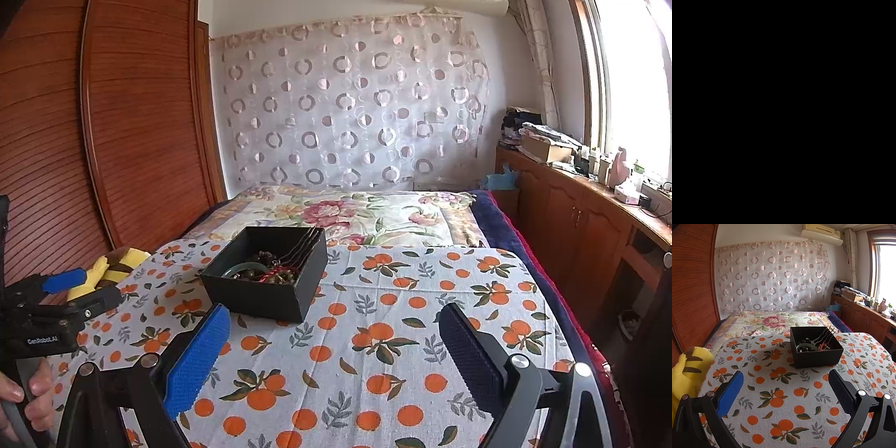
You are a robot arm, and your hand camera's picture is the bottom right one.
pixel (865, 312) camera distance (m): 1.220
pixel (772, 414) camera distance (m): 0.161
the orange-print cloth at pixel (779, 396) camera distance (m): 0.198
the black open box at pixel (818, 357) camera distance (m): 0.246
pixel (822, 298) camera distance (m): 2.092
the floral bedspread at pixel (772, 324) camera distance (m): 1.142
